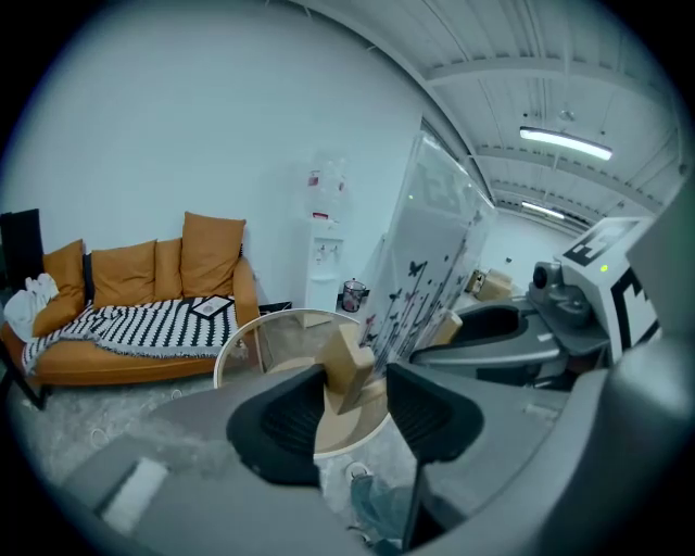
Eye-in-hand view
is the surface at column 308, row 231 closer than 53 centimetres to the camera No.
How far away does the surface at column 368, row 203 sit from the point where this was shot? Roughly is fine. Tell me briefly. 145 centimetres or so.
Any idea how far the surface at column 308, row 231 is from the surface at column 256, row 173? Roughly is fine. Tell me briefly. Close to 53 centimetres.
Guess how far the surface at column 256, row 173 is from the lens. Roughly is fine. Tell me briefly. It's about 86 centimetres away.
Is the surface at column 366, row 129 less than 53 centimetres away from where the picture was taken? No.
